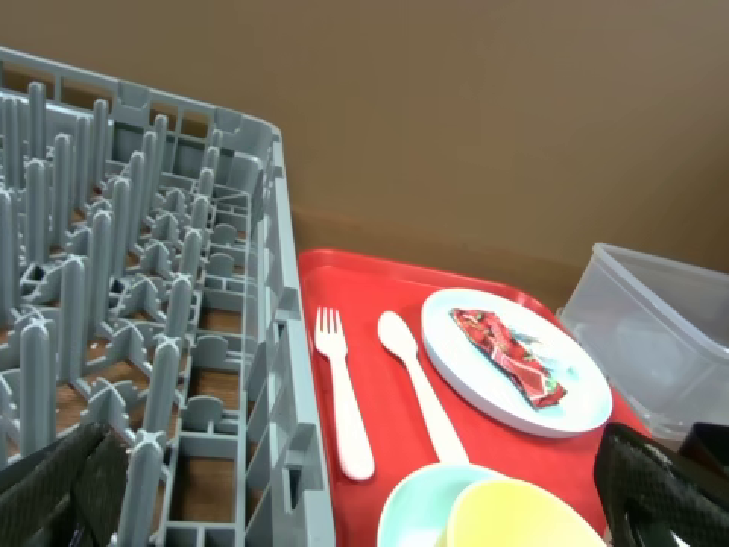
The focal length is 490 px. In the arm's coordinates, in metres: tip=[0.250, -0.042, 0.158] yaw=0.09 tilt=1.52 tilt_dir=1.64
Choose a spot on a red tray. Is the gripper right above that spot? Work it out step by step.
Red tray: at (357, 283)
Where the gripper would land: below the picture
Gap right in the picture ≈ 0.054 m
Gap up in the picture ≈ 0.361 m
Picture right, in the arm's axes = (cos(yaw), sin(yaw)) = (cos(0.09), sin(0.09)) = (0.996, 0.090)
Picture up, in the arm's axes = (-sin(yaw), cos(yaw)) = (-0.090, 0.996)
Move = gap right × picture right + gap up × picture up = 0.054 × (0.996, 0.090) + 0.361 × (-0.090, 0.996) = (0.021, 0.364) m
New position = tip + move = (0.250, -0.042) + (0.021, 0.364) = (0.271, 0.322) m
Distance to move = √(0.021² + 0.364²) = 0.365 m
Lined up (within 0.02 m)? 0.365 ≥ 0.02, so no
